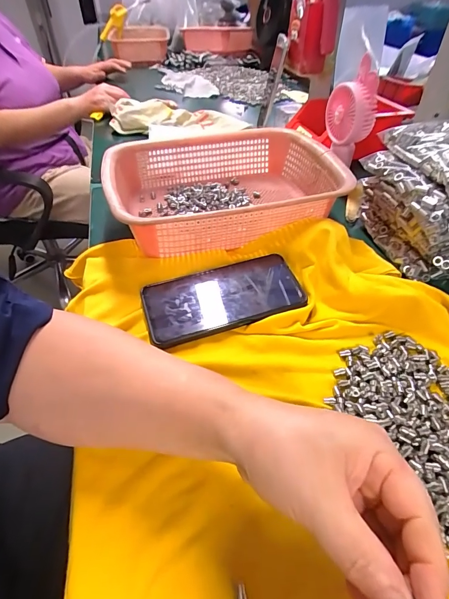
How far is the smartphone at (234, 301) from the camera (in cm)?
35.3
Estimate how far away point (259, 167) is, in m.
0.415
